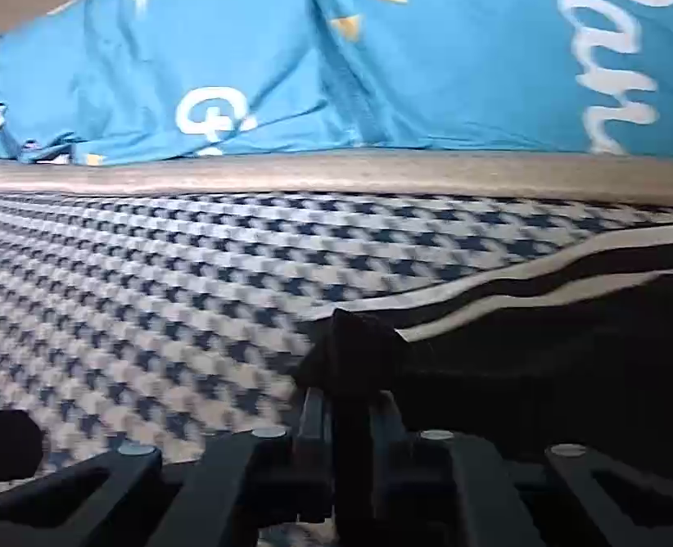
sensor-to-point at (270, 381) distance ... 9.8 inches
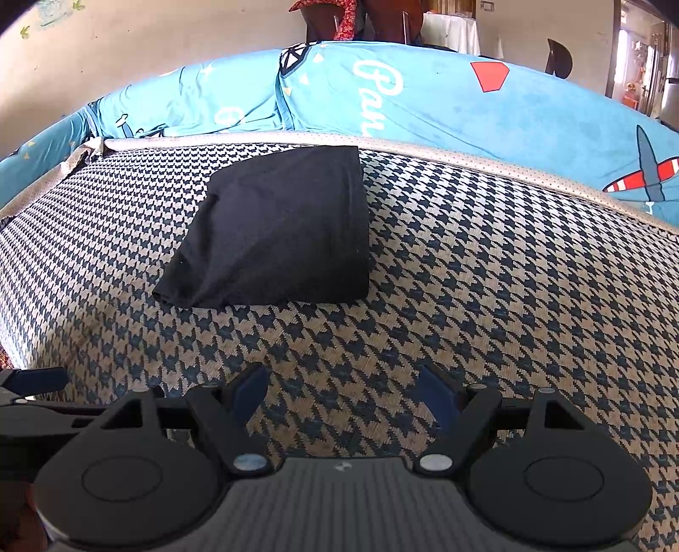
sensor-to-point at (336, 379) distance ... 8.1 inches
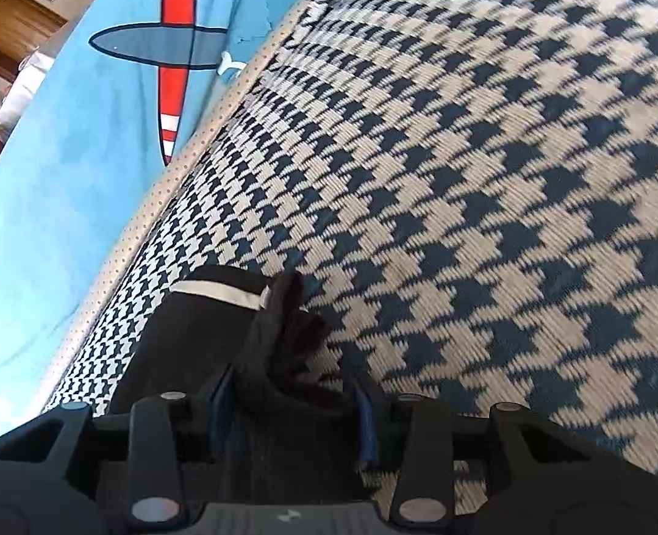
sensor-to-point at (120, 163) distance ... 14.8 inches
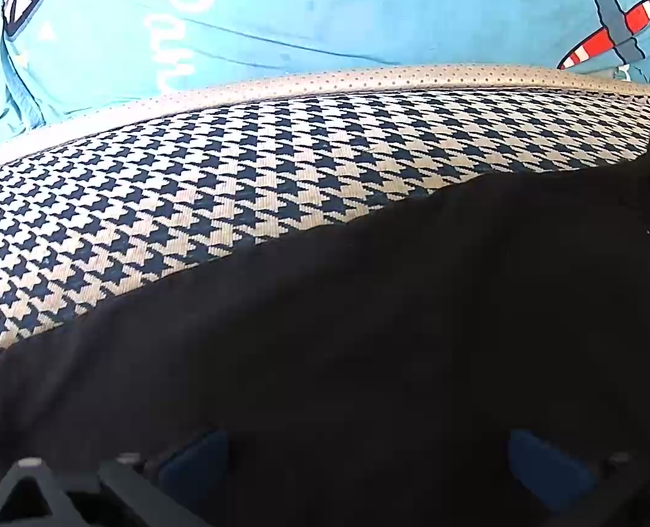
sensor-to-point at (124, 220) distance ... 10.0 inches
